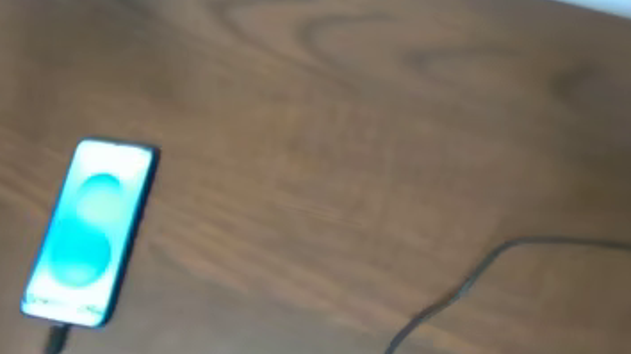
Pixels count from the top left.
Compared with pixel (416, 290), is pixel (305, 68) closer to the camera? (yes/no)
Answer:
No.
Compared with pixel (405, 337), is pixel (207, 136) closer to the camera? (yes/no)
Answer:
No.
